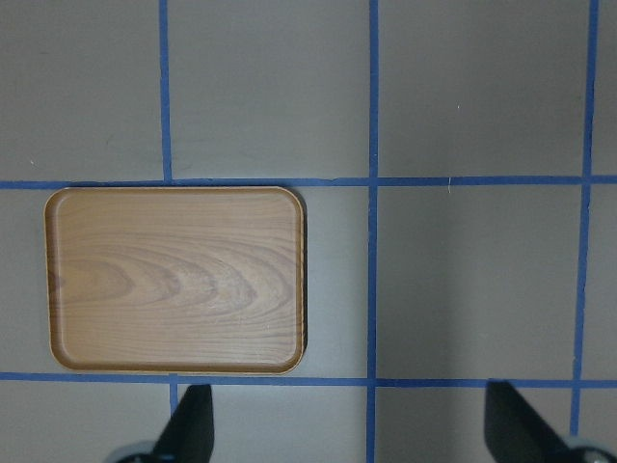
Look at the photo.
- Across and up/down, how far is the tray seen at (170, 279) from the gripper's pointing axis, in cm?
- Shift 18.2 cm to the left and 3.8 cm down.
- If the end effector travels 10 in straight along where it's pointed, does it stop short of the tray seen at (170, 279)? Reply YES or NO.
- YES.
